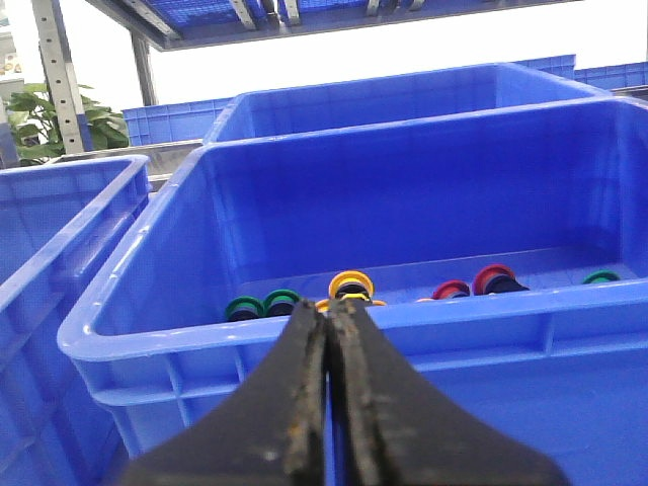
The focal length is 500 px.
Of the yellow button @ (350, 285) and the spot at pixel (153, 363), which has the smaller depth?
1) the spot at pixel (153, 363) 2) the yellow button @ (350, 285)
1
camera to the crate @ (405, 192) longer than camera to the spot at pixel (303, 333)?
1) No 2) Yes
2
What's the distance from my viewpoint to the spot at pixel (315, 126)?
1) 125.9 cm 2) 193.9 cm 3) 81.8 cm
3
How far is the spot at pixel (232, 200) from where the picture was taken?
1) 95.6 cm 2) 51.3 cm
2
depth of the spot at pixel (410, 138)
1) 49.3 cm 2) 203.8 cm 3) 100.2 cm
1
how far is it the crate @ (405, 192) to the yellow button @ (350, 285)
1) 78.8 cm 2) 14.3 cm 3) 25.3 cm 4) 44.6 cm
2
